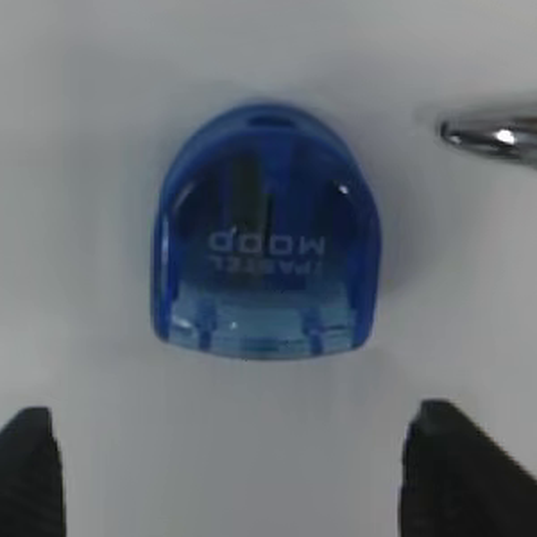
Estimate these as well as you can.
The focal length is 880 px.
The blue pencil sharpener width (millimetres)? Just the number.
35

